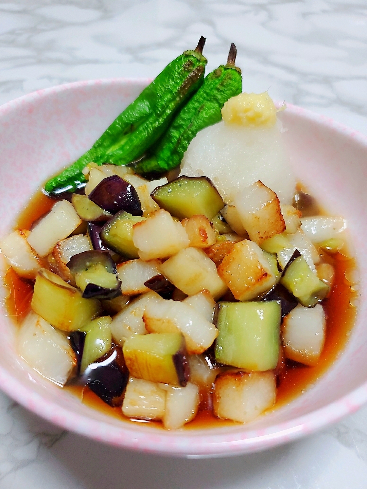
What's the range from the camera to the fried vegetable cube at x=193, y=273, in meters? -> 0.157
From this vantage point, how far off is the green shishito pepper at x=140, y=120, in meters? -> 0.218
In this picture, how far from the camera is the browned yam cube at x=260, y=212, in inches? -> 6.6
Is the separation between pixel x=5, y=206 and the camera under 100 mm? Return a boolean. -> False
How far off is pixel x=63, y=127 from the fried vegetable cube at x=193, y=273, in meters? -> 0.101
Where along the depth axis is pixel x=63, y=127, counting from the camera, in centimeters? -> 22.1
